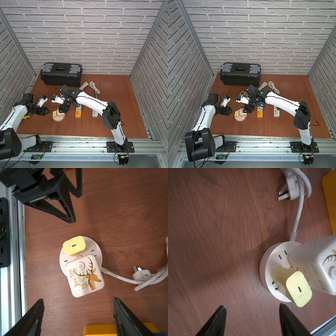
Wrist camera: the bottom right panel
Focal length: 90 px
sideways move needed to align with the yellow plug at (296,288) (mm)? Right: 52mm
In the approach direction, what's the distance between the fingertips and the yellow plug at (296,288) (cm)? 2.3cm
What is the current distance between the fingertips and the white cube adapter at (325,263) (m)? 0.091m
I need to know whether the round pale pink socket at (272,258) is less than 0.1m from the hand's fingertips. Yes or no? Yes
